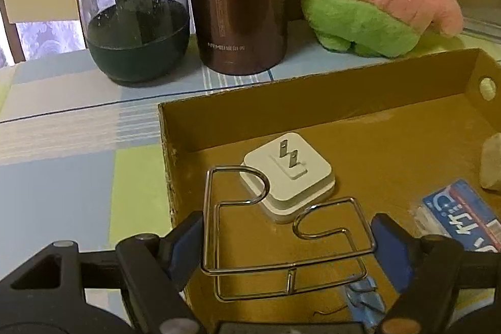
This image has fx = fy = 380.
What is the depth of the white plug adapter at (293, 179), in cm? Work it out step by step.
Physical span ≈ 6.1 cm
Edge pixels: (272, 140), (307, 206)
Apparent span = √((307 − 272)² + (206 − 140)²) = 75 px
Distance from the camera = focal length × physical span ÷ apparent span = 380 × 6.1 ÷ 75 = 30.9 cm
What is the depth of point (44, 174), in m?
0.31
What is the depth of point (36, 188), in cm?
29.6
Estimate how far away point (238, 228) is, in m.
0.28
